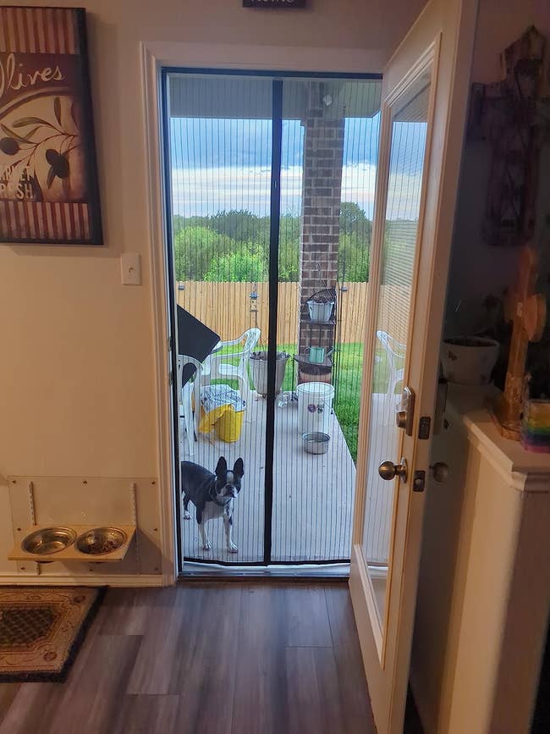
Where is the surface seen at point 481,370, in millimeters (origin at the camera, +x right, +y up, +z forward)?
(528, -9, 1328)

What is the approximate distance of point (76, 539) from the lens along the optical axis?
6.91 feet

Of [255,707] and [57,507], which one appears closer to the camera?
[255,707]

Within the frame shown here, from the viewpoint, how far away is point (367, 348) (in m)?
1.96

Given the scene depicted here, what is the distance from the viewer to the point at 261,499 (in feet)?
7.77

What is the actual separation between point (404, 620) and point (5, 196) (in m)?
1.83

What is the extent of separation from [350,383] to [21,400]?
1.33 m

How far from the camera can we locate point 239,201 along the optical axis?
1983 mm

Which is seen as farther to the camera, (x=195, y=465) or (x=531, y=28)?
(x=195, y=465)

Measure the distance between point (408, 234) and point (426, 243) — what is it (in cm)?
26

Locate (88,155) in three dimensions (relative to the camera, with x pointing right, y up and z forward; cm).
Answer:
(-64, 72, 178)

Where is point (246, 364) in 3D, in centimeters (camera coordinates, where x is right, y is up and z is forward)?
(-12, 1, 217)

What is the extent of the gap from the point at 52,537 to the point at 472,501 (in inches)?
67.5

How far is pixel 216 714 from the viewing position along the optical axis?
165cm

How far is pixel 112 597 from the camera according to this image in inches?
85.1

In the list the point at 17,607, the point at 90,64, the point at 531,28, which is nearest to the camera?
the point at 531,28

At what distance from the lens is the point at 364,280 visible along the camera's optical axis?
2082 millimetres

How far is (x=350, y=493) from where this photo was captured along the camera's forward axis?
2.36 metres

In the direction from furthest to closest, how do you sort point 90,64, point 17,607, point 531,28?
point 17,607, point 90,64, point 531,28

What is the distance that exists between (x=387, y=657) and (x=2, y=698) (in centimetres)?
125

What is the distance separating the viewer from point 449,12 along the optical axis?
1.04 meters

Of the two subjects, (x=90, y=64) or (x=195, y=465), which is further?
(x=195, y=465)

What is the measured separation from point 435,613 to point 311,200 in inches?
58.1
